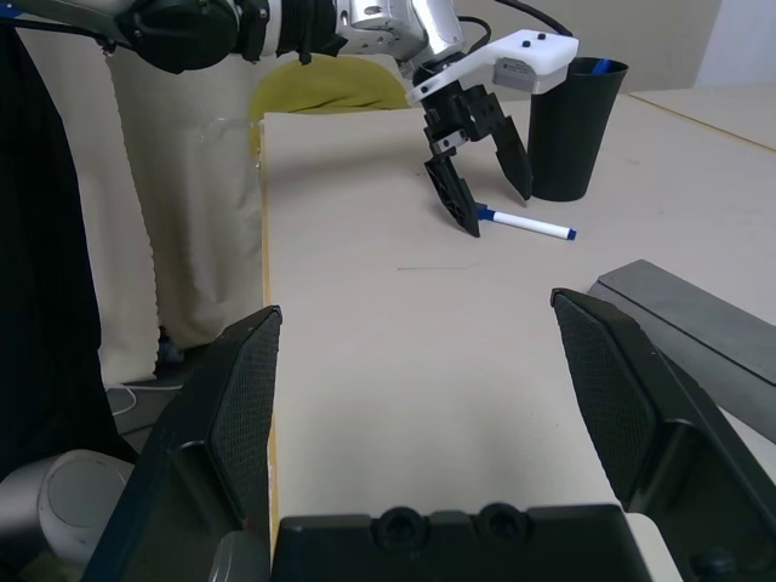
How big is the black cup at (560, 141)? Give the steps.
Physical span ≈ 13.6 cm
Edges: (541, 198), (588, 58)
Span in pixels = √((588 - 541)² + (198 - 58)²) = 148 px
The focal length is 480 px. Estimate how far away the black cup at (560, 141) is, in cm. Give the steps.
Depth = focal length × physical span / span in pixels = 480 × 13.6 / 148 = 44.1 cm
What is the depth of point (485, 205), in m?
0.43
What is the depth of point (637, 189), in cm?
48.4
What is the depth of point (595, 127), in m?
0.43
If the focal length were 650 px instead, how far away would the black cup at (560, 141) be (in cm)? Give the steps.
Depth = focal length × physical span / span in pixels = 650 × 13.6 / 148 = 59.7 cm
